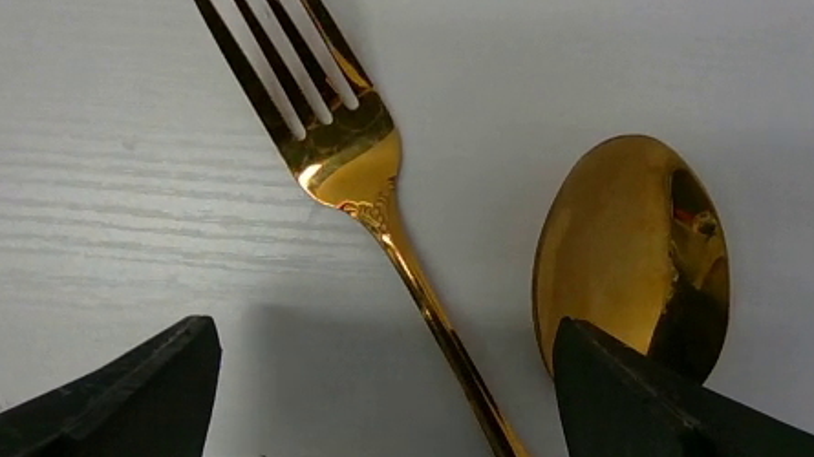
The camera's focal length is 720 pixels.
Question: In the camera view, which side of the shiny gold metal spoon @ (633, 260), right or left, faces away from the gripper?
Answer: right

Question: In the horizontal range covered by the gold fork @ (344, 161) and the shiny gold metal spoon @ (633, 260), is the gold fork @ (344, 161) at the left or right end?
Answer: left

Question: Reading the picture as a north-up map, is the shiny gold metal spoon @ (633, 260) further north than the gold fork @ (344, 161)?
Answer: no

